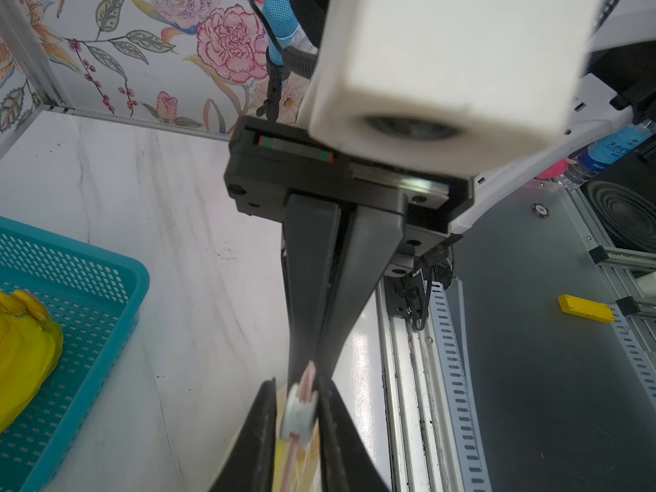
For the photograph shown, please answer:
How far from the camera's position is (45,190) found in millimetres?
432

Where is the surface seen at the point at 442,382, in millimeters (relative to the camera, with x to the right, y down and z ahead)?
(173, 198, 455)

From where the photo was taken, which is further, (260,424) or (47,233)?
(47,233)

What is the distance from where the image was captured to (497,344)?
1.685 ft

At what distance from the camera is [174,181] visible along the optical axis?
508 mm

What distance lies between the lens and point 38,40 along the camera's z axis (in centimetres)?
47.7

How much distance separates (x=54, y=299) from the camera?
359 millimetres

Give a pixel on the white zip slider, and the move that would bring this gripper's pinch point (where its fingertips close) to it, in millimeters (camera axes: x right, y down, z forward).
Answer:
[298, 415], offset (1, 3, -6)

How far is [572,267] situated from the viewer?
65.1 cm

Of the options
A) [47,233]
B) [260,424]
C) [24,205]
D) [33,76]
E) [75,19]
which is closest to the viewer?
[260,424]

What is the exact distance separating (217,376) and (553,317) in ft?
1.994

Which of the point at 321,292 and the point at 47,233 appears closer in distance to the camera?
the point at 321,292

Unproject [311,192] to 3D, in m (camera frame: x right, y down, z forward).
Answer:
(-0.007, -0.018, 0.101)

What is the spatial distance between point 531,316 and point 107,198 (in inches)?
31.62

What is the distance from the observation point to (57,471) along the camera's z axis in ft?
0.927

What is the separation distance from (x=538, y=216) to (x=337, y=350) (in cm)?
79.1

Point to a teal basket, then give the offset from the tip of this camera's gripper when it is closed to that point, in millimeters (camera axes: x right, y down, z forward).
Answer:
[92, 273], offset (-297, -15, 232)

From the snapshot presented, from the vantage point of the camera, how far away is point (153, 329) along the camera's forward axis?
0.378 meters

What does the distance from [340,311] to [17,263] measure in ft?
1.651
